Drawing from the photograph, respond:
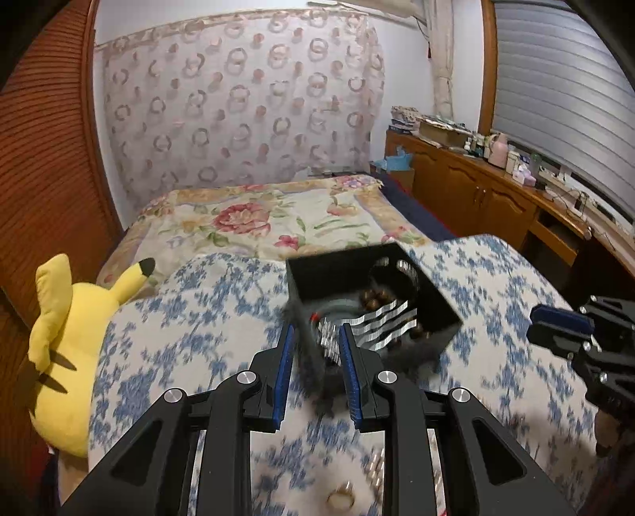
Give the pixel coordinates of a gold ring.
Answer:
[340, 499]

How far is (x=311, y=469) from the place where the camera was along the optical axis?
139mm

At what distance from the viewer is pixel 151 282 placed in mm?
622

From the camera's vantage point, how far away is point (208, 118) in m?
1.462

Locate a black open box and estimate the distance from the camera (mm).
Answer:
(433, 302), 216 mm

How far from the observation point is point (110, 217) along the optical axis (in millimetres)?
837

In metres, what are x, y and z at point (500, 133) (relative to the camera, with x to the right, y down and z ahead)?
(1.215, -0.911, 1.082)

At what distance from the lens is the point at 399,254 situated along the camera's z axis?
0.856 ft

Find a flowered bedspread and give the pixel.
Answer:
[254,218]

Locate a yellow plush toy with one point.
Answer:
(68, 349)

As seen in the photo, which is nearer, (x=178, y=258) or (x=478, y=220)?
(x=178, y=258)

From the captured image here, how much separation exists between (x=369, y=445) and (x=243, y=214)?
1037 millimetres

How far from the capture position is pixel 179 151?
60.36 inches

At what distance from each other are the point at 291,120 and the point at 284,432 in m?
2.020

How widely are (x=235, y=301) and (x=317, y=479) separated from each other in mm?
207

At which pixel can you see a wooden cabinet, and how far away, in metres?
[476, 191], 1.216 metres

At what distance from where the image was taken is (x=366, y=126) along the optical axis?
1824 mm

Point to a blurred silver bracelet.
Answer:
[377, 322]

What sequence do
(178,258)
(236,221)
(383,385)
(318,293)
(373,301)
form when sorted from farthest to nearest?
(236,221) > (178,258) > (318,293) > (373,301) > (383,385)

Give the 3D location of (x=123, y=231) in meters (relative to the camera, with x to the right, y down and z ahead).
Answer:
(-1.066, -0.215, 1.017)

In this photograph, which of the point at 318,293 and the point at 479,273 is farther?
the point at 479,273

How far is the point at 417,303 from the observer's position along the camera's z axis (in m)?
0.238

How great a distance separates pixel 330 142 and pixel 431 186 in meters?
0.910
